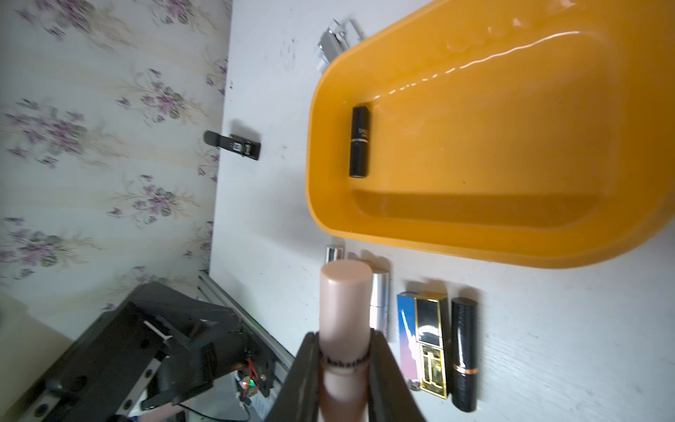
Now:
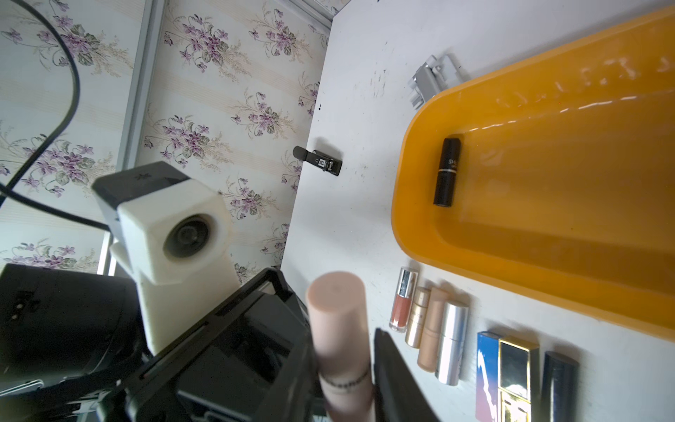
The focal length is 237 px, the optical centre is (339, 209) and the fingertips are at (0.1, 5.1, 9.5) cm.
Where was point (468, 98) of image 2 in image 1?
[368, 62]
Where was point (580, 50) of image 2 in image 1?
[459, 0]
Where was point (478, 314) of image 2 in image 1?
[396, 276]
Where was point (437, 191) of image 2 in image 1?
[351, 162]
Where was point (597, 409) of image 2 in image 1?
[492, 338]
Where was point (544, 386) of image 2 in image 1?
[453, 330]
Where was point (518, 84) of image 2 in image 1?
[409, 43]
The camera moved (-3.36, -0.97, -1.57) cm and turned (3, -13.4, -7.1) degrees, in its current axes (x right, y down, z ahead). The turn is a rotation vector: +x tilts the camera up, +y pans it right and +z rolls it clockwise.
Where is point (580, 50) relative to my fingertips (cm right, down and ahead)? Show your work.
Match in image 1: (459, 0)
Lens distortion: small, but non-square pixels can throw off triangulation
Estimated depth ≈ 15.9 cm
Right of the camera ≈ 16.3 cm
Down from the camera ≈ -10.0 cm
From the fingertips = (right, down, depth) - fingertips = (16.3, -10.0, 15.9) - (0.1, 5.1, 9.5) = (16.2, -15.1, 6.4) cm
Would closing now pinch that exact spot? no
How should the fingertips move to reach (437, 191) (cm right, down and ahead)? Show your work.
Match in image 1: (351, 162)
Lens distortion: small
Without the rotation = (351, 162) rotated by (-3, 13.4, 7.1) degrees = (413, 178)
Shift in x = 413 - 437 = -24 px
Pixels from centre = 413 - 339 = 74 px
Depth = (focal length · move right - pixels from centre · move ahead) / shift = (237 · (-3.36) - 74 · (-1.57)) / (-24) = (-796.32 - (-116.18)) / (-24) = -680.14 / (-24) = 28.3 cm
Right of the camera = (x - centre x) · depth / focal length = (437 - 339) · 28.3 / 237 = 11.7 cm
Down from the camera = (y - centre y) · depth / focal length = (191 - 209) · 28.3 / 237 = -2.1 cm
From the fingertips = (right, down, depth) - fingertips = (11.7, -2.1, 28.3) - (0.1, 5.1, 9.5) = (11.6, -7.2, 18.8) cm
Would closing now pinch that exact spot? no
